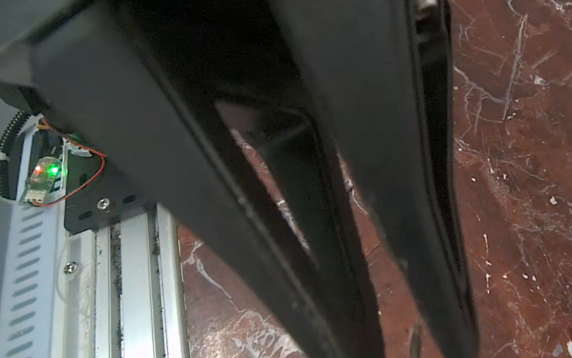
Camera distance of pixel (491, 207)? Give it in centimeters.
33.6 cm
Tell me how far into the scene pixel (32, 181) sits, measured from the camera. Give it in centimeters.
47.0 cm
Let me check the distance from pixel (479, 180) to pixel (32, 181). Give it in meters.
0.388 m
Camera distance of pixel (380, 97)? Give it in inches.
2.6 in
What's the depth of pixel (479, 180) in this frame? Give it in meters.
0.351 m
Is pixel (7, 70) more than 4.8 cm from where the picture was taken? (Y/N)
Y
